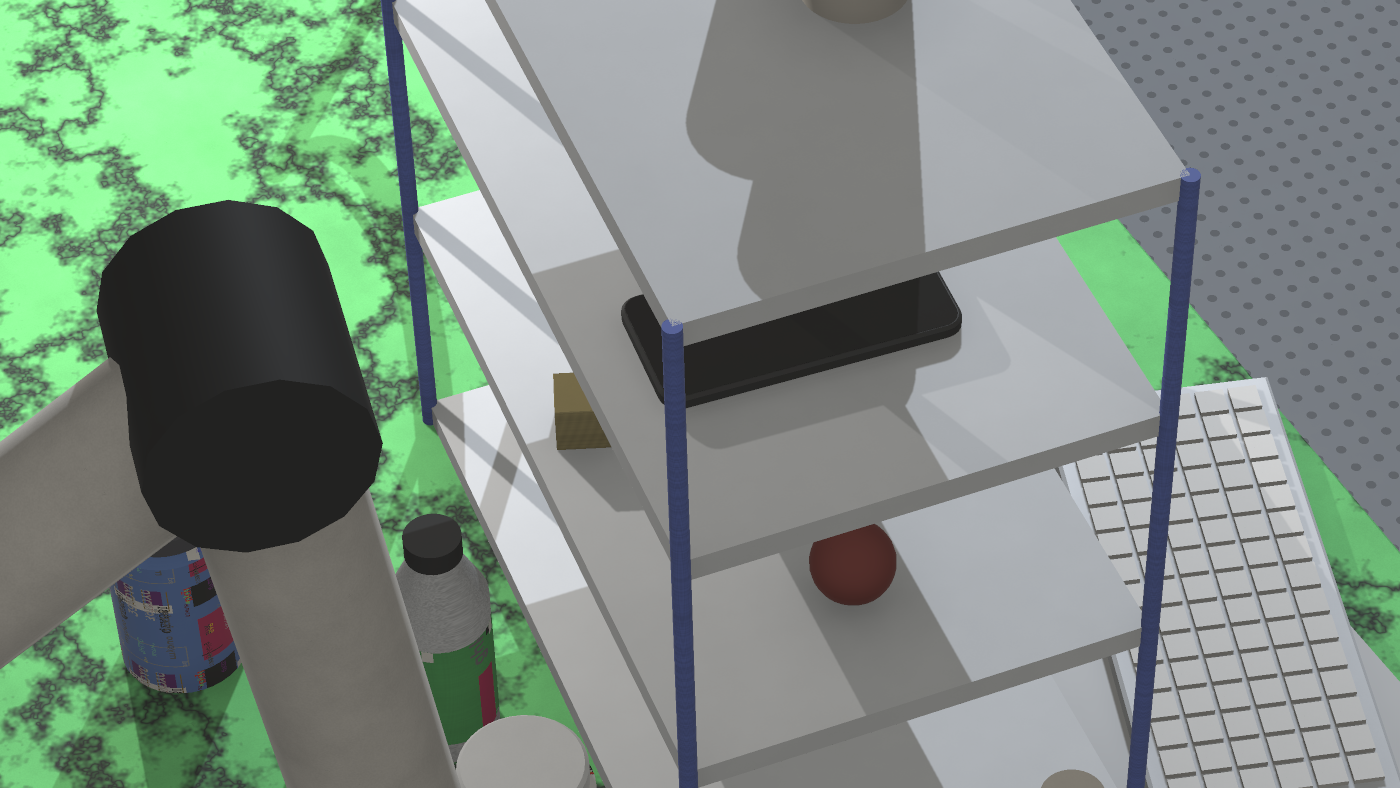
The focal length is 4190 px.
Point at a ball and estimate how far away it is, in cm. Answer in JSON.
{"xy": [854, 565], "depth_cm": 202.0}
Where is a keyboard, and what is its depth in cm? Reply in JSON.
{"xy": [1237, 607], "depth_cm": 223.8}
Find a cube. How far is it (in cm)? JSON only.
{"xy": [575, 416], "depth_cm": 210.7}
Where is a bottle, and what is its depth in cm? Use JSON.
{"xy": [450, 626], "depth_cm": 212.2}
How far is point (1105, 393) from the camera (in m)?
1.94
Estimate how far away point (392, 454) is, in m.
2.35
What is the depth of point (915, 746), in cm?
218.1
